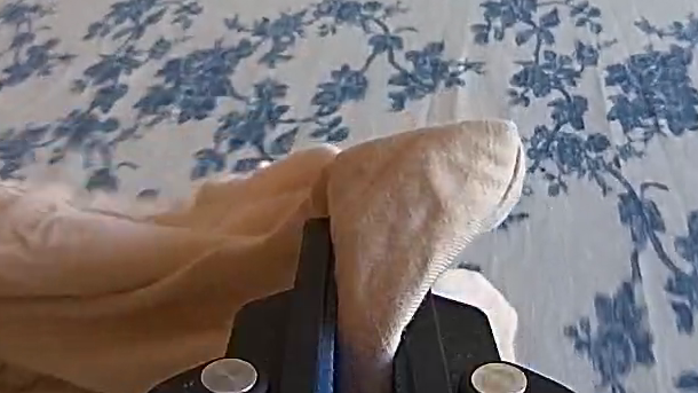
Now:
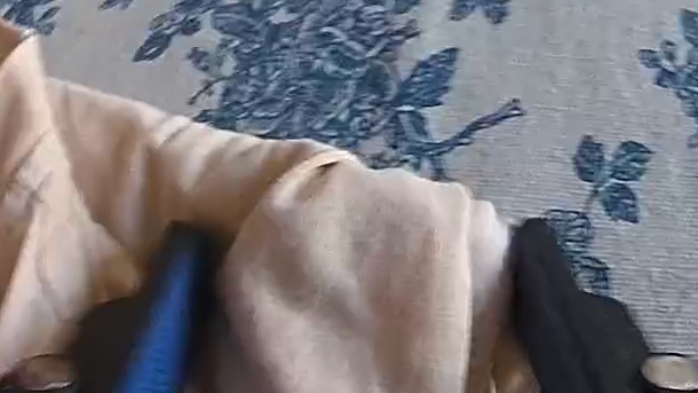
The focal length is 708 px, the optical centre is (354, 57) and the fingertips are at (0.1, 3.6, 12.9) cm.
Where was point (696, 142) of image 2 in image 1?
[600, 388]
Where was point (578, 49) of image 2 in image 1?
[521, 331]
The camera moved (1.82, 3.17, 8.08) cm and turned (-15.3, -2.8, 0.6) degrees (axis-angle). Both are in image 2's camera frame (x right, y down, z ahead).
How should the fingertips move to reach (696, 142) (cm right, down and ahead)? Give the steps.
Same point in image 1: (600, 388)
Lens distortion: too large to triangulate
Depth by eye ≈ 13.6 cm
Right of the camera ≈ 7.2 cm
Down from the camera ≈ 1.8 cm
From the fingertips = (right, down, depth) - fingertips = (7.2, 1.8, 13.6) - (0.1, 3.6, 12.9) = (7.1, -1.8, 0.7) cm
Between the fingers? no
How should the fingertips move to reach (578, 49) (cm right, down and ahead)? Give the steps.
Same point in image 1: (521, 331)
Lens distortion: too large to triangulate
Depth by eye ≈ 15.7 cm
Right of the camera = (x - centre x) * depth / focal length = (578 - 354) * 15.7 / 708 = 5.0 cm
Down from the camera = (y - centre y) * depth / focal length = (49 - 57) * 15.7 / 708 = -0.2 cm
From the fingertips = (right, down, depth) - fingertips = (5.0, -0.2, 15.7) - (0.1, 3.6, 12.9) = (4.9, -3.8, 2.8) cm
Between the fingers? no
